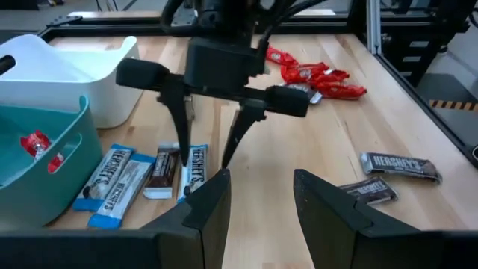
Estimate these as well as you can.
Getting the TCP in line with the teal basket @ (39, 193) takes 188mm left and 63mm down.
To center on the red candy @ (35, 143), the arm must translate left.
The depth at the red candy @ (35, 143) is 279mm.
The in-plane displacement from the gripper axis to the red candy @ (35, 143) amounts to 251mm left and 47mm down.
